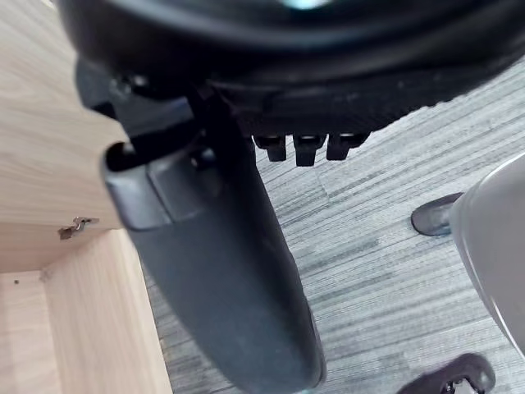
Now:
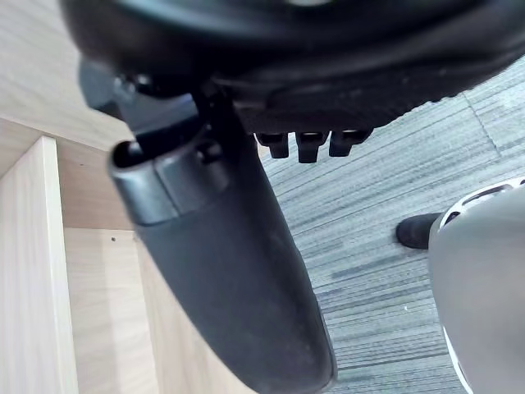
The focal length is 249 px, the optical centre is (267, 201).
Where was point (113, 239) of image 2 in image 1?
[16, 281]
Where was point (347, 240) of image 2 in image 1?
hidden
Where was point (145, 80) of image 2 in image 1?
on the gripper
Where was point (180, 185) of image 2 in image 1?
moved
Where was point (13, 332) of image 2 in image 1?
out of view
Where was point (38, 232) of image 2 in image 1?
out of view
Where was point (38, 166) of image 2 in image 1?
out of view
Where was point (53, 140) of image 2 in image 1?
out of view
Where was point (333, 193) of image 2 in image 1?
hidden
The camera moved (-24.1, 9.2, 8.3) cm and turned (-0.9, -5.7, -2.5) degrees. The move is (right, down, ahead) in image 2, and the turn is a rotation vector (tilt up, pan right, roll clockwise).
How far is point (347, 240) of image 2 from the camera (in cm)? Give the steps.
Match in image 1: hidden, so can't triangulate
Depth by eye: about 60.0 cm
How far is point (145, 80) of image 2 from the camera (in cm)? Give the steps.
Match in image 1: it moves with the camera, so can't triangulate
Depth by eye: about 4.6 cm
